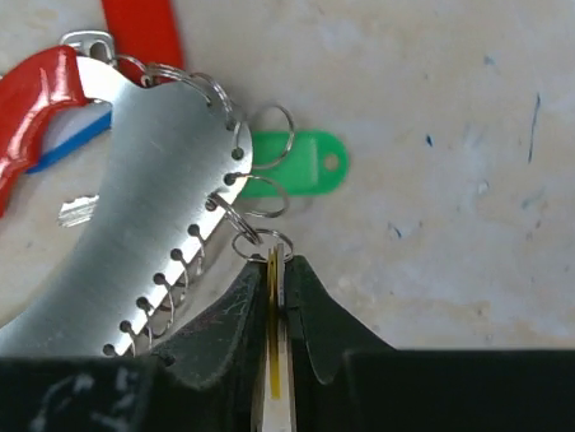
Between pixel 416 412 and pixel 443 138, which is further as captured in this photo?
pixel 443 138

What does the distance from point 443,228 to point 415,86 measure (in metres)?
0.05

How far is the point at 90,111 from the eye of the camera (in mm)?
168

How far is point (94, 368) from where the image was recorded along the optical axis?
0.03m

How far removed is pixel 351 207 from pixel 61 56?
0.11 metres

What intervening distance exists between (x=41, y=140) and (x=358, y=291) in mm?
121

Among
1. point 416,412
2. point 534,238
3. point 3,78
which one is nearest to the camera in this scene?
point 416,412

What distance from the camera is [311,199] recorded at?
176mm

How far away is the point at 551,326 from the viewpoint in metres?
0.19

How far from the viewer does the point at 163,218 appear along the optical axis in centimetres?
16.8

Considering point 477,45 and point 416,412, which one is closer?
point 416,412

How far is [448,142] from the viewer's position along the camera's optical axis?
17.6 cm

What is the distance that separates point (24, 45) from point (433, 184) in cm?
14.8

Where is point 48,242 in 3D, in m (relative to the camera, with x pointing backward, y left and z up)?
(-0.173, 0.082, -0.009)

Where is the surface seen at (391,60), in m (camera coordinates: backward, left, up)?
(-0.172, -0.036, 0.054)

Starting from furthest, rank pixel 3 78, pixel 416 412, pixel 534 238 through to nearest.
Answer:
1. pixel 534 238
2. pixel 3 78
3. pixel 416 412

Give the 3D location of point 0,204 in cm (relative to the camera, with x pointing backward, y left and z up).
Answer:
(-16.5, 9.5, 0.4)

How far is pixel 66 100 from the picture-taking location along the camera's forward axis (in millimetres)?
158

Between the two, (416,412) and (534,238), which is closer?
(416,412)

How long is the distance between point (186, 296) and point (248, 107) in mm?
69

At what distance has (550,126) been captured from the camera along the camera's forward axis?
0.18m

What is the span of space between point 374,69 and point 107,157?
0.10m

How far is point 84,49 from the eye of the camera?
161 millimetres
